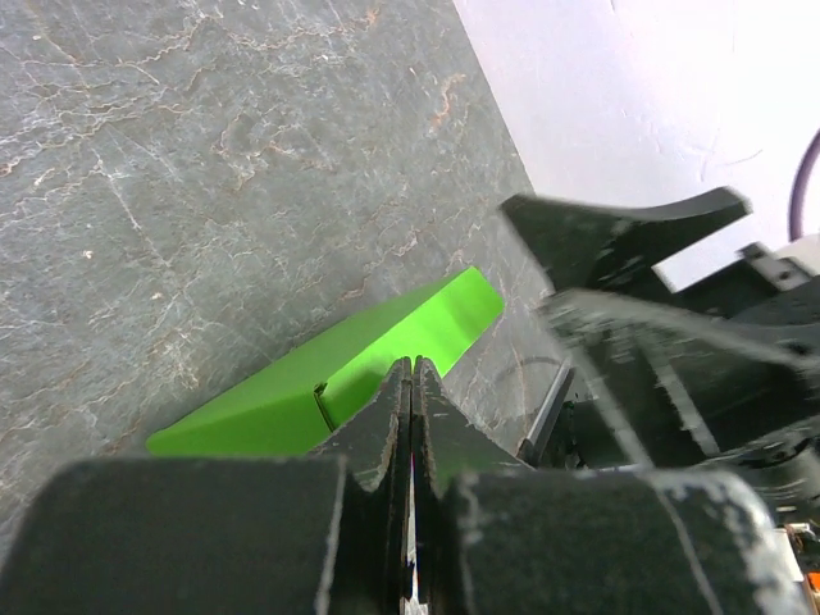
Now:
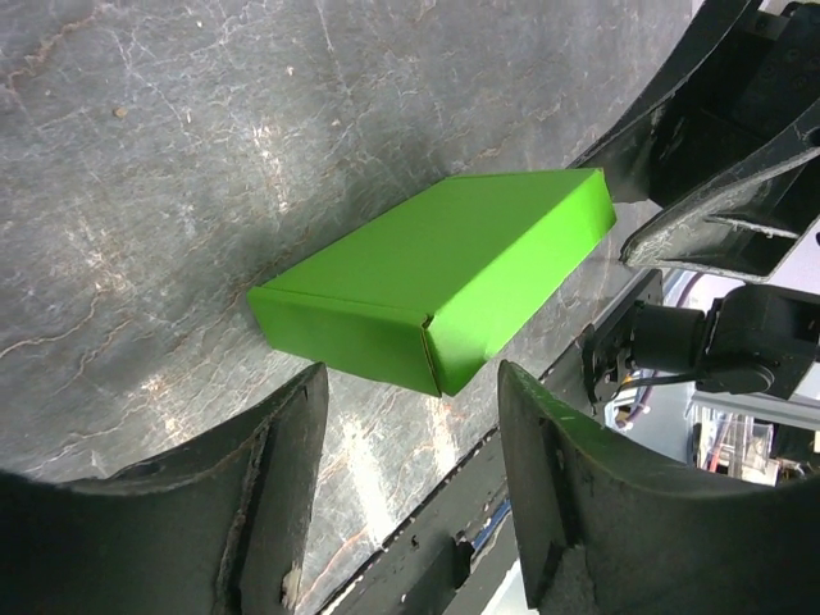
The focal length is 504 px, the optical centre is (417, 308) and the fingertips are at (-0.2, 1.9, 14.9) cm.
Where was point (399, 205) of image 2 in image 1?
[264, 367]
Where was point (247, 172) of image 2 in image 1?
[41, 367]
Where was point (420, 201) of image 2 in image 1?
[289, 357]
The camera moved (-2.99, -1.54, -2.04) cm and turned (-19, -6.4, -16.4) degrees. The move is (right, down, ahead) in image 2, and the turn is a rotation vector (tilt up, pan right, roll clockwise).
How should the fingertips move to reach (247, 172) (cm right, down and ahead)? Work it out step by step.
Same point in image 1: (41, 367)
Lens distortion: small
Corrected for the turn = (41, 367) rotated by (19, 6.4, 16.4) degrees = (128, 102)
Shift in x = 128 - 247 = -119 px
Pixels from centre = 128 - 417 = -289 px
Depth = (focal length * move right - pixels from centre * move ahead) / shift = (504 * (-2.99) - (-289) * (-2.04)) / (-119) = (-1506.96 - 589.56) / (-119) = -2096.52 / (-119) = 17.6 cm
Right of the camera = (x - centre x) * depth / focal length = (247 - 417) * 17.6 / 504 = -5.9 cm
Down from the camera = (y - centre y) * depth / focal length = (172 - 308) * 17.6 / 504 = -4.7 cm
From the fingertips = (right, down, depth) - fingertips = (-5.9, -4.7, 17.6) - (-0.2, 1.9, 14.9) = (-5.7, -6.6, 2.7) cm
Between the fingers? no
